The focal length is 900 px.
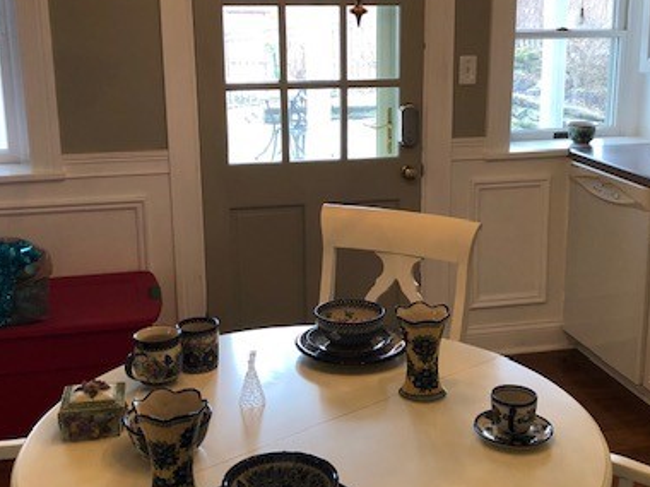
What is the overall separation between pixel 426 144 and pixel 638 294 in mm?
983

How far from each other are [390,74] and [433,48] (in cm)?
19

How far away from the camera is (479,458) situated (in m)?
1.53

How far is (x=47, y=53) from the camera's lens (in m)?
3.15

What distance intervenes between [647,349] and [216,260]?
1.62m

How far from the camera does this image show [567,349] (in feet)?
12.7

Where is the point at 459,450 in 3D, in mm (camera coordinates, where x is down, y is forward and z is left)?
(359, 1560, -234)

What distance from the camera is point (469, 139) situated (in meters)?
3.55

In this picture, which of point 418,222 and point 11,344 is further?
point 11,344

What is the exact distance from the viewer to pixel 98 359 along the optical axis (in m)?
3.02

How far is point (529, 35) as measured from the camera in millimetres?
3729

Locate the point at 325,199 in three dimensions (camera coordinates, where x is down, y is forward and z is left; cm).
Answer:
(-17, 345, 0)

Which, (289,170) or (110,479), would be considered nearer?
(110,479)

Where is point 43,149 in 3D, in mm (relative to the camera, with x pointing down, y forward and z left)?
(-335, 3238, 995)

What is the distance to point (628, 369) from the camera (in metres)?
3.30

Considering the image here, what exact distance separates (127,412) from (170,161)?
181 centimetres

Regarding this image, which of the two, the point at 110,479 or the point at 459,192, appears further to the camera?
the point at 459,192

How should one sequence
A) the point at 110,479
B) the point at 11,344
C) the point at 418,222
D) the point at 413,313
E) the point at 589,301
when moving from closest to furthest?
the point at 110,479, the point at 413,313, the point at 418,222, the point at 11,344, the point at 589,301

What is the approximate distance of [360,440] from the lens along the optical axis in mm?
1605

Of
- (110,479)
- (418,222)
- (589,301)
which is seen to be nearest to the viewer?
(110,479)

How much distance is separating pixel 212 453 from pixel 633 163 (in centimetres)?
224

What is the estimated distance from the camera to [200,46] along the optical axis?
3236 mm

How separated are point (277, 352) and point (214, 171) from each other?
149 cm
